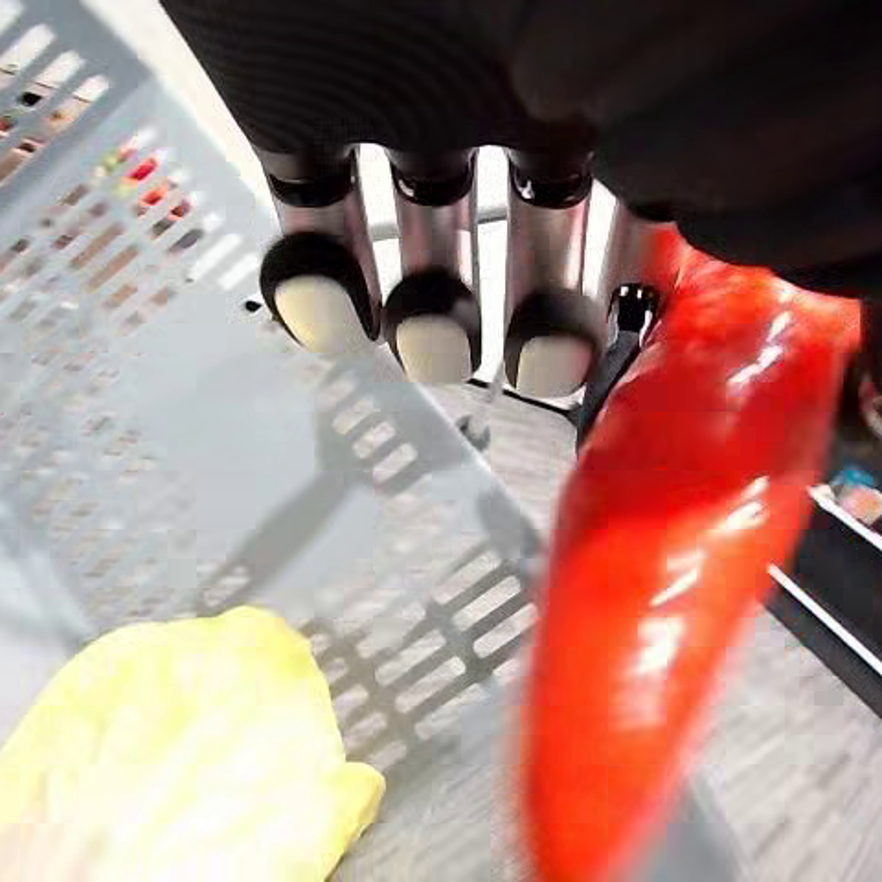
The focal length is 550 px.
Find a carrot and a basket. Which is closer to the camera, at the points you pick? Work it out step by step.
Carrot: pixel (675, 554), depth ≈ 7.7 cm
Basket: pixel (70, 276), depth ≈ 24.4 cm
Comparison: 7.7 < 24.4
Answer: carrot
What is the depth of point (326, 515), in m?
0.219
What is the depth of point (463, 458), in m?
0.203
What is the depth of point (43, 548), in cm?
24.7
